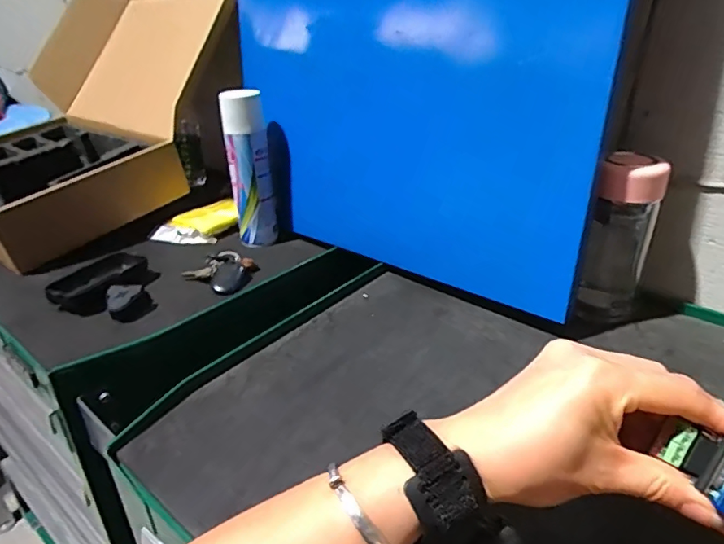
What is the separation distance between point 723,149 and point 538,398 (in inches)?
14.29

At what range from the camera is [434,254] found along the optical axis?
977 mm

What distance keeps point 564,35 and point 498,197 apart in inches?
12.53

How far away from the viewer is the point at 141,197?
0.89m

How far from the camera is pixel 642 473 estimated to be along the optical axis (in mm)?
240

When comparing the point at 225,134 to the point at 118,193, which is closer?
the point at 225,134

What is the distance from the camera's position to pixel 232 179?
0.64m

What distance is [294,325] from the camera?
0.51 metres

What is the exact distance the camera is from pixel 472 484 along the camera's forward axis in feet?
0.78

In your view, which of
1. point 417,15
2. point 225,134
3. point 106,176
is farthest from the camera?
point 417,15

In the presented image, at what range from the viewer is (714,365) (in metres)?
0.45

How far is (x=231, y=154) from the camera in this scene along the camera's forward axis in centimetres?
63.1

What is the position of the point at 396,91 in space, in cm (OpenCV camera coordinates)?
(6.0, -31.2, 87.7)

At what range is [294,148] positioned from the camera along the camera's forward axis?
65.7 cm

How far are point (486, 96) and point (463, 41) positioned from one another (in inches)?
4.41

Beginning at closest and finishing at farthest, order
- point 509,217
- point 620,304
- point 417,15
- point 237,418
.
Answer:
point 237,418, point 620,304, point 417,15, point 509,217

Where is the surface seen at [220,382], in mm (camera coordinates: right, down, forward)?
(-123, 96, 441)

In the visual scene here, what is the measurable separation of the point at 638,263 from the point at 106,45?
101.3 centimetres

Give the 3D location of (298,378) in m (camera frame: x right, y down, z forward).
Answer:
(-0.055, 0.092, 0.437)

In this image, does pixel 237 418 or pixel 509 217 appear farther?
pixel 509 217

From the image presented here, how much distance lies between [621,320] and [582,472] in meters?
0.32

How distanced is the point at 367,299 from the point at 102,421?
0.28 meters

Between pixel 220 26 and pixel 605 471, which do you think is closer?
pixel 605 471
